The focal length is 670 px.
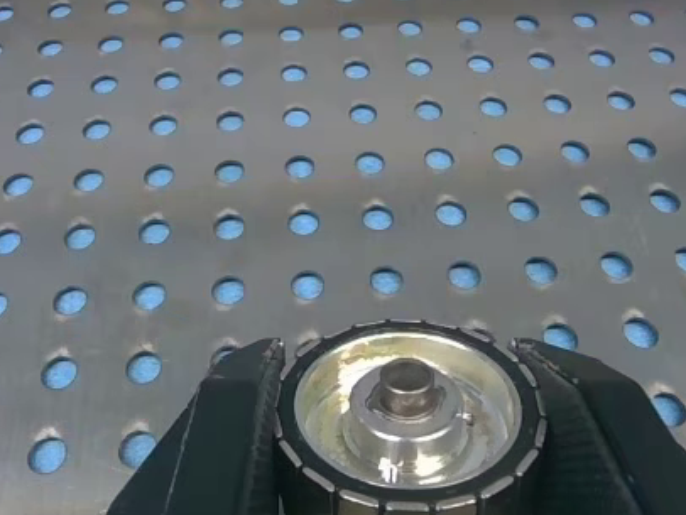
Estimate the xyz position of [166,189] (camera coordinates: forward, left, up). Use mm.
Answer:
(165, 44, 17)

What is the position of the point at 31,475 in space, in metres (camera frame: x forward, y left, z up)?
(0.122, 0.059, -0.041)

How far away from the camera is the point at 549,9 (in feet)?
0.700

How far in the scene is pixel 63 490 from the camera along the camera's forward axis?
0.121m

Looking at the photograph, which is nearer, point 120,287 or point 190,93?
point 120,287

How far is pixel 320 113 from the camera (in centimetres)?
18.1

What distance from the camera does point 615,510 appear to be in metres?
0.065

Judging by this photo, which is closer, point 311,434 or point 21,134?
point 311,434

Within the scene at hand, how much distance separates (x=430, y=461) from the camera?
79mm

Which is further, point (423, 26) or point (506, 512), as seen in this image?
point (423, 26)

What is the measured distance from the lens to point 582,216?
16.3 centimetres

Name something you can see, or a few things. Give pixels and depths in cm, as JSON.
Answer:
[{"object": "metal roller", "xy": [406, 461], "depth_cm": 7.9}]

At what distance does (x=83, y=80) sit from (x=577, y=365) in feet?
0.526

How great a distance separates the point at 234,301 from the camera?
14.7 centimetres

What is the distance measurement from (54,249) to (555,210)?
0.119m

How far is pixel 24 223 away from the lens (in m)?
0.158

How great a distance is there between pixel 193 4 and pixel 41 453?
0.144m

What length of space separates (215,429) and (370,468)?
2.0 centimetres
